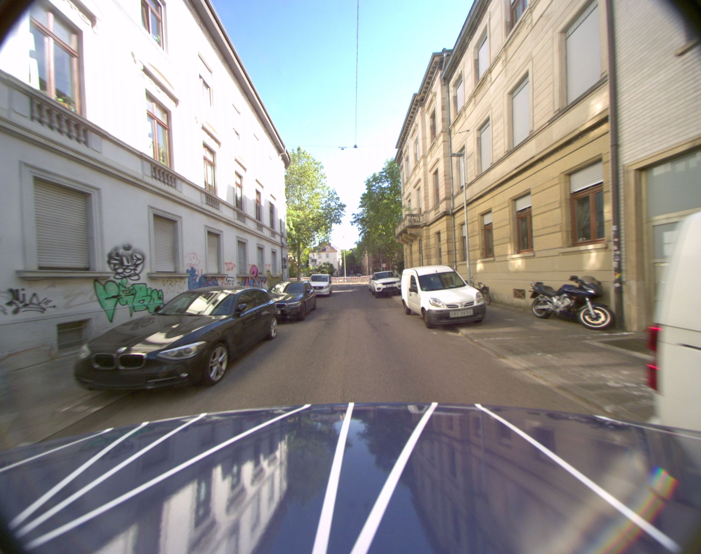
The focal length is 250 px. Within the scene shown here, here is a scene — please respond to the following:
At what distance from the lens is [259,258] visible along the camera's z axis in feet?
53.7

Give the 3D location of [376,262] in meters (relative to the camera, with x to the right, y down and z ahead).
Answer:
(7.04, -4.86, 69.62)

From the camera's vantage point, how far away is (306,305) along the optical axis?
381 inches

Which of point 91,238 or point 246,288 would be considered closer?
point 91,238

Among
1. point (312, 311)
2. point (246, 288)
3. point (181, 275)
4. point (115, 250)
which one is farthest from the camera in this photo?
point (246, 288)

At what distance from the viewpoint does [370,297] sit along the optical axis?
18532mm

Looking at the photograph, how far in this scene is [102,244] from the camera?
5.98 metres

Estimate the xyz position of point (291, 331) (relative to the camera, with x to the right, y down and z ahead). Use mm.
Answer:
(-1932, 1670, 7904)

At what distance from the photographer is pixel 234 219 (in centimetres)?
1274

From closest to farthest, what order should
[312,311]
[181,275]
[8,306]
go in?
[8,306], [181,275], [312,311]

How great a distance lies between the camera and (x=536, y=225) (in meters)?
7.78

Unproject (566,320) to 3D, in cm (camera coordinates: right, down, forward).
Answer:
(529, 101, 606)

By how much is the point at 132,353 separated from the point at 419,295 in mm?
6452

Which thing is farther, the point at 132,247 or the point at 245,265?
the point at 245,265

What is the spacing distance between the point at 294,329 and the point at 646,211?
9.01 m

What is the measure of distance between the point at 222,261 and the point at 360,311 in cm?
679

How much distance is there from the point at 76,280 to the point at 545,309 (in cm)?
1132

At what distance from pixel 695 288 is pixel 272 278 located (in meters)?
18.6

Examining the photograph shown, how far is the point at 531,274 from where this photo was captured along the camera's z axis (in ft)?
26.7

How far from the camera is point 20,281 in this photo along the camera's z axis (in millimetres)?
4388

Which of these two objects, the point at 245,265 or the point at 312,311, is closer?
the point at 312,311

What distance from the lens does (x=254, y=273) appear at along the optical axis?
1511 cm

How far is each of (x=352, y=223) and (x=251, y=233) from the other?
849 inches
